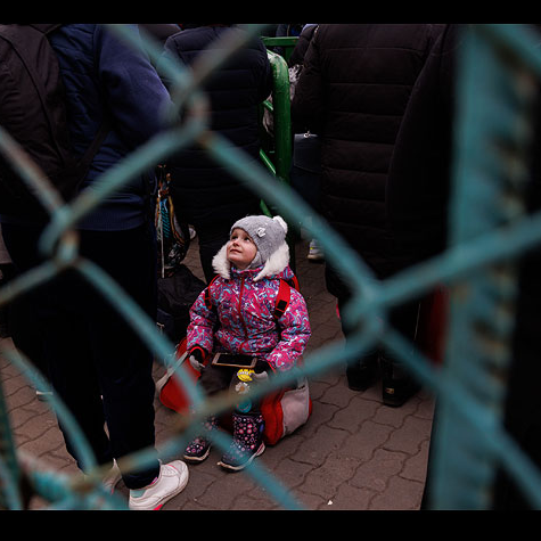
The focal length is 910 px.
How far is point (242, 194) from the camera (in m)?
3.42
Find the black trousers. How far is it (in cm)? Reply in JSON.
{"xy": [98, 341], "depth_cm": 243.4}
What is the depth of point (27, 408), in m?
3.27
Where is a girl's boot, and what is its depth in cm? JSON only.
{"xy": [244, 441], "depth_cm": 294.5}
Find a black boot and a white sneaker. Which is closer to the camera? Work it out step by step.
Black boot: pixel (396, 384), depth ≈ 318.3 cm
White sneaker: pixel (161, 488), depth ≈ 273.8 cm
Depths: 273.8 < 318.3
Closer: white sneaker
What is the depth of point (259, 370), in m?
2.95
